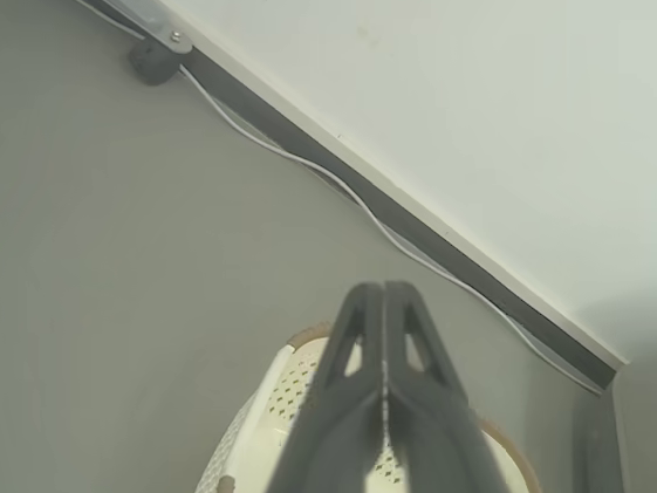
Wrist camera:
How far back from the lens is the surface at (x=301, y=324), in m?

0.677 meters

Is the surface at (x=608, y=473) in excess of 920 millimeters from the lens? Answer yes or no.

no

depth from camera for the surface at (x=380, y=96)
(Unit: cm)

75.2 centimeters

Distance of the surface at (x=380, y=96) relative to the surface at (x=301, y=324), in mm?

315 millimeters

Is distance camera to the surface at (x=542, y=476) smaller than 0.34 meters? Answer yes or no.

no

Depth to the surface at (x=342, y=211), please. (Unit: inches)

32.8 inches

